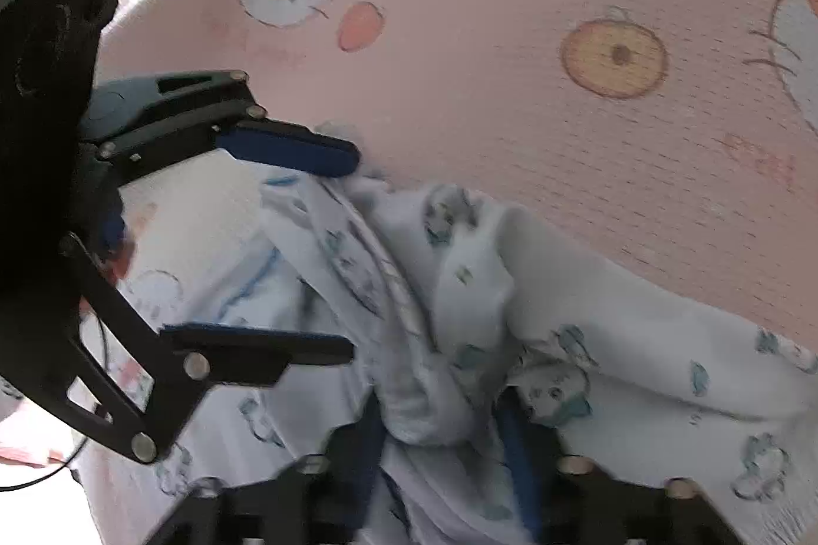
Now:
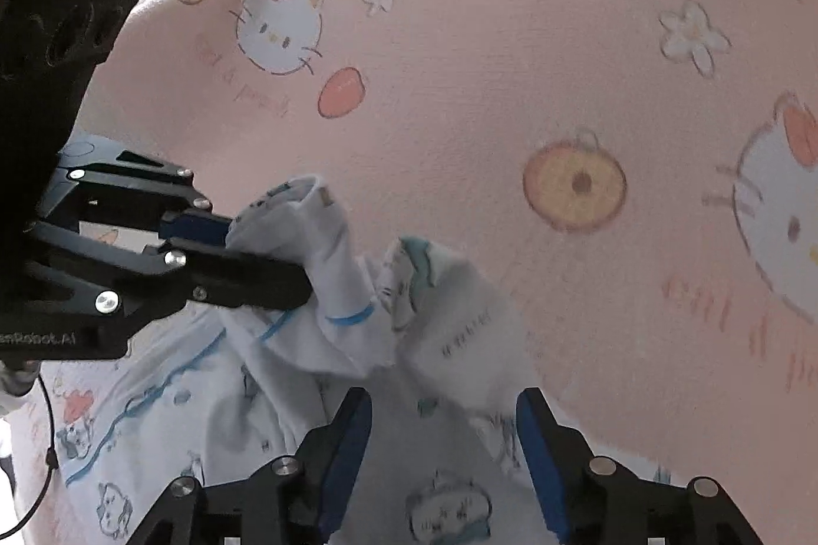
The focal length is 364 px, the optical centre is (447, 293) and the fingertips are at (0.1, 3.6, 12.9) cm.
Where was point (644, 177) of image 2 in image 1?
[681, 43]
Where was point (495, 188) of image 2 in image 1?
[535, 74]
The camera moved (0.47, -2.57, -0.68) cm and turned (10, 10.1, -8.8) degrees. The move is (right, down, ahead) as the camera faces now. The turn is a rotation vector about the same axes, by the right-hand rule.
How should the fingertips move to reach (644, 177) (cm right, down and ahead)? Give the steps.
Same point in image 1: (681, 43)
Lens distortion: too large to triangulate
Depth by eye ≈ 21.1 cm
Right of the camera ≈ 13.3 cm
Down from the camera ≈ -7.9 cm
From the fingertips = (right, down, depth) - fingertips = (13.3, -7.9, 21.1) - (0.1, 3.6, 12.9) = (13.2, -11.5, 8.2) cm
Between the fingers? no
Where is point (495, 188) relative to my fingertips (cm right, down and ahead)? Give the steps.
Same point in image 1: (535, 74)
Lens distortion: too large to triangulate
Depth by eye ≈ 22.3 cm
Right of the camera ≈ 3.1 cm
Down from the camera ≈ -6.7 cm
From the fingertips = (right, down, depth) - fingertips = (3.1, -6.7, 22.3) - (0.1, 3.6, 12.9) = (3.0, -10.3, 9.4) cm
Between the fingers? no
